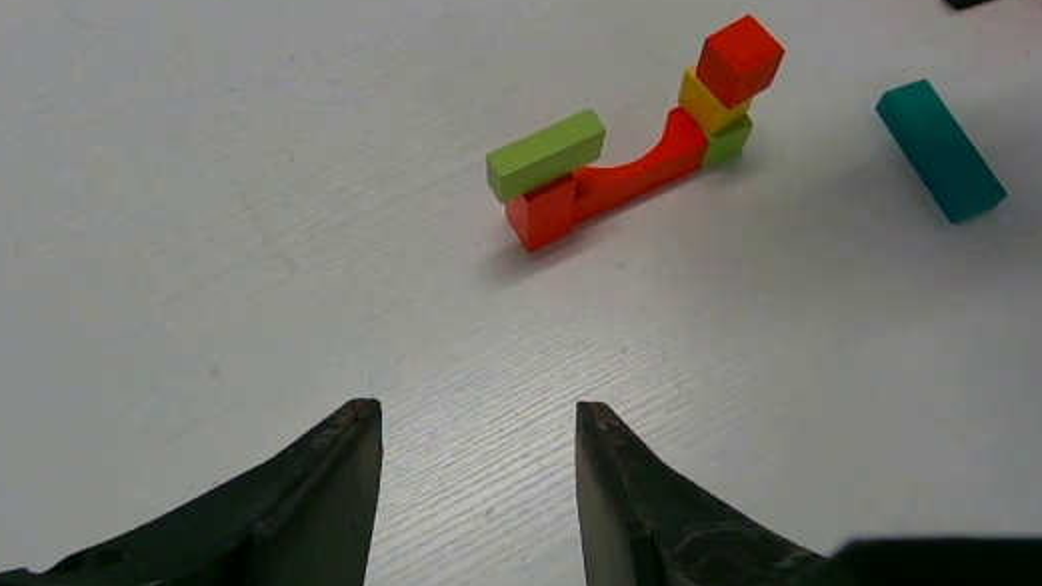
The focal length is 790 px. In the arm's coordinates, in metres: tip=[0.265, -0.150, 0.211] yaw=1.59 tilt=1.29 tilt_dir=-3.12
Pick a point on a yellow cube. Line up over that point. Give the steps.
Yellow cube: at (699, 101)
Where the gripper would land: (495, 555)
Gap right in the picture: about 0.096 m
Gap up in the picture: about 0.202 m
Picture right, in the arm's axes = (cos(yaw), sin(yaw)) = (cos(1.59), sin(1.59)) = (-0.019, 1.000)
Picture up, in the arm's axes = (-sin(yaw), cos(yaw)) = (-1.000, -0.019)
Move = gap right * picture right + gap up * picture up = 0.096 * (-0.019, 1.000) + 0.202 * (-1.000, -0.019) = (-0.204, 0.092) m
Target = tip + move = (0.265, -0.150) + (-0.204, 0.092) = (0.061, -0.058) m
Distance to move = sqrt((-0.204)^2 + 0.092^2) = 0.224 m
Lined up to begin with (within 0.02 m)? 0.224 >= 0.02, so no
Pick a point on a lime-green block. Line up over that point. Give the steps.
Lime-green block: at (565, 147)
Where the gripper would land: (495, 555)
Gap right in the picture: about 0.029 m
Gap up in the picture: about 0.153 m
Picture right, in the arm's axes = (cos(yaw), sin(yaw)) = (cos(1.59), sin(1.59)) = (-0.019, 1.000)
Picture up, in the arm's axes = (-sin(yaw), cos(yaw)) = (-1.000, -0.019)
Move = gap right * picture right + gap up * picture up = 0.029 * (-0.019, 1.000) + 0.153 * (-1.000, -0.019) = (-0.154, 0.026) m
Target = tip + move = (0.265, -0.150) + (-0.154, 0.026) = (0.111, -0.124) m
Distance to move = sqrt((-0.154)^2 + 0.026^2) = 0.156 m
Lined up to begin with (within 0.02 m)? 0.156 >= 0.02, so no
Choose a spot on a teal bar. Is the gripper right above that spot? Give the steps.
Teal bar: at (965, 187)
Where the gripper would land: (495, 555)
Gap right in the picture: about 0.228 m
Gap up in the picture: about 0.172 m
Picture right, in the arm's axes = (cos(yaw), sin(yaw)) = (cos(1.59), sin(1.59)) = (-0.019, 1.000)
Picture up, in the arm's axes = (-sin(yaw), cos(yaw)) = (-1.000, -0.019)
Move = gap right * picture right + gap up * picture up = 0.228 * (-0.019, 1.000) + 0.172 * (-1.000, -0.019) = (-0.176, 0.225) m
Target = tip + move = (0.265, -0.150) + (-0.176, 0.225) = (0.089, 0.075) m
Distance to move = sqrt((-0.176)^2 + 0.225^2) = 0.286 m
Lined up (within 0.02 m)? 0.286 >= 0.02, so no
